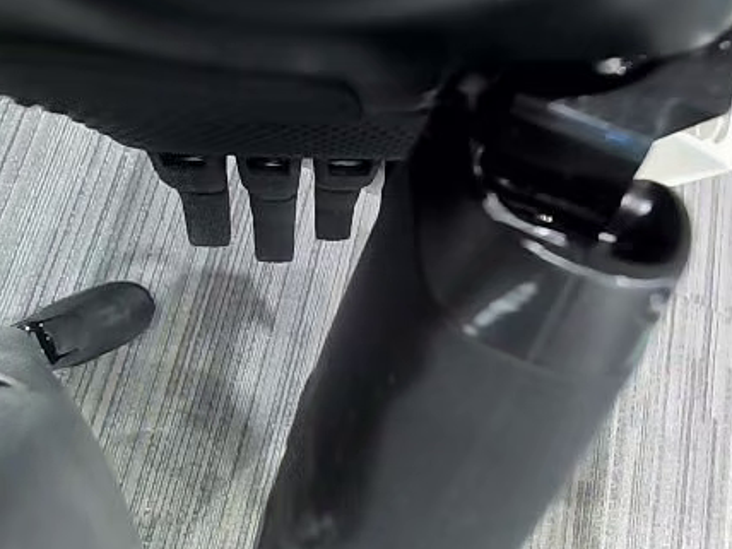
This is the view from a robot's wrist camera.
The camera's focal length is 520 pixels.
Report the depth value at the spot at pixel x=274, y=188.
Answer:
Looks like 5.4 inches.
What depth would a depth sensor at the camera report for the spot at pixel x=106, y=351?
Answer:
20.9 inches, roughly.
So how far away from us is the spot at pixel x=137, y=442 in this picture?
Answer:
Roughly 22.7 inches from the viewpoint.
